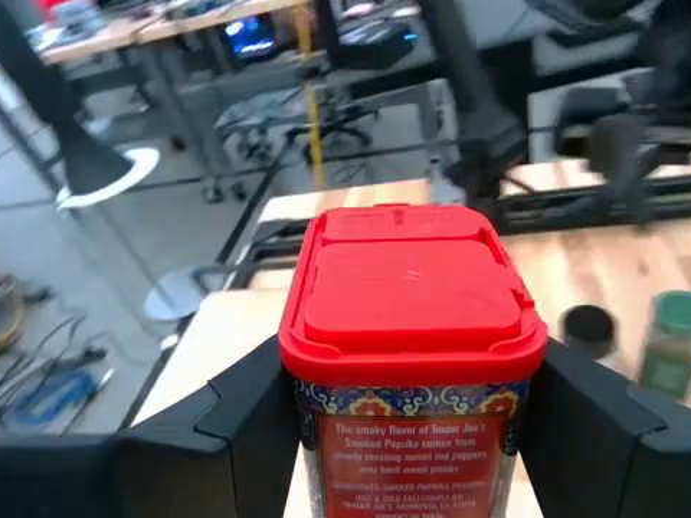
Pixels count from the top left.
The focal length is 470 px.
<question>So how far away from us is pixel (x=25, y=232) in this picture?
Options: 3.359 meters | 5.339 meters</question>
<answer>3.359 meters</answer>
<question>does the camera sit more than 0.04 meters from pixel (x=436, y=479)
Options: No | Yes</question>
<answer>Yes</answer>
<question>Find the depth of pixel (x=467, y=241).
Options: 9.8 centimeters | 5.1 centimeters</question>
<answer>9.8 centimeters</answer>
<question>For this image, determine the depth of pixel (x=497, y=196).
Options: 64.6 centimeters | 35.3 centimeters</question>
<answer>64.6 centimeters</answer>
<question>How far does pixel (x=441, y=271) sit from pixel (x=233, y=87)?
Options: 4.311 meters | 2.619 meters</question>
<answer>2.619 meters</answer>
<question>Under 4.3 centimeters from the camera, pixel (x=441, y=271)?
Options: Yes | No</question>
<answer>No</answer>
